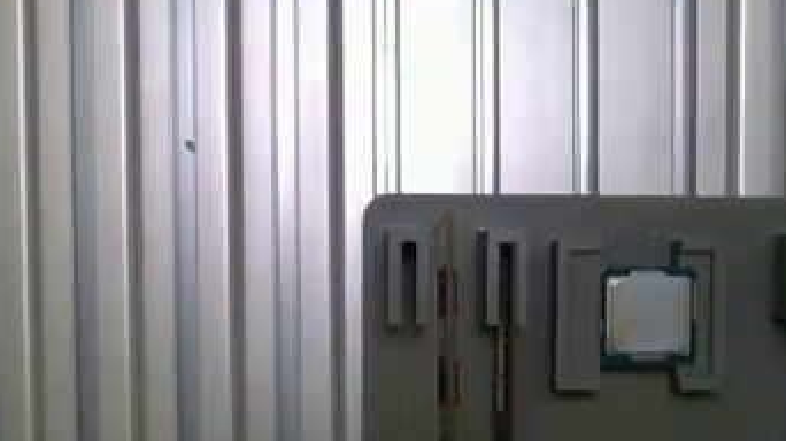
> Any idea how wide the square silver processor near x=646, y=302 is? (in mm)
Best guess: 33 millimetres.
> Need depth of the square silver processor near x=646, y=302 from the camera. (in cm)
It's 33.6 centimetres away.
